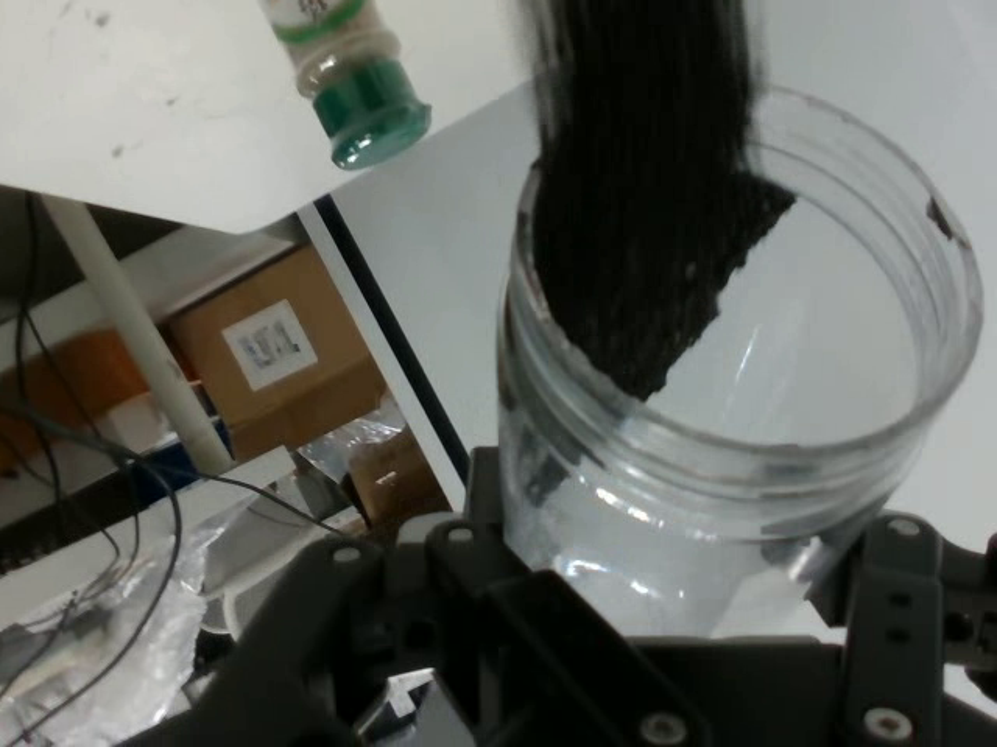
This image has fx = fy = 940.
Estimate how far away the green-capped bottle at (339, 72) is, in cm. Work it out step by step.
Physical size ≈ 3.7 cm
Opposite edges: (299, 92), (398, 44)
Apparent size = √((398 - 299)² + (92 - 44)²) = 110 px
Depth = focal length · physical size / apparent size = 940 · 3.7 / 110 = 31.6 cm
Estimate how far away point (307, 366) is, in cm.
124.4
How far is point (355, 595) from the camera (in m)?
0.13
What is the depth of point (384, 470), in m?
1.64
